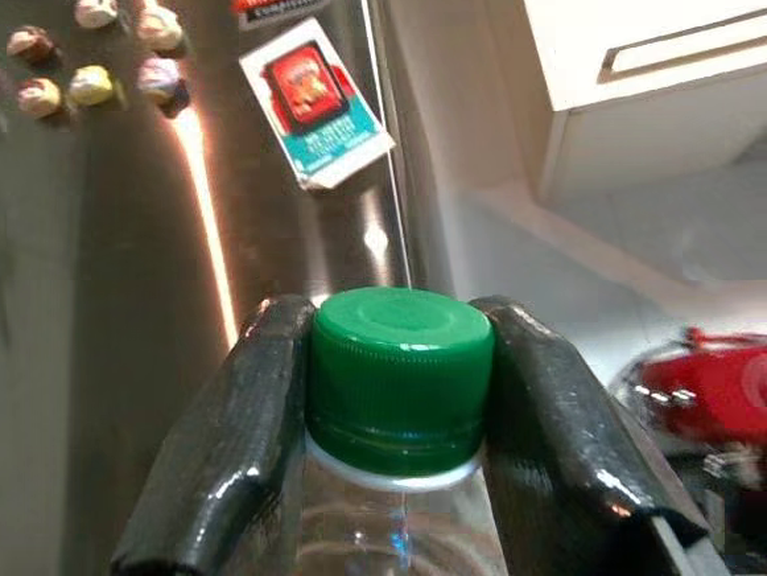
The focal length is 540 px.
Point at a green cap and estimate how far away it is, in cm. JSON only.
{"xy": [401, 357], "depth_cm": 7.3}
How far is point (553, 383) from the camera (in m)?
0.068
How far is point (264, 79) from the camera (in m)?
0.466
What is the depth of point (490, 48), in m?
0.850
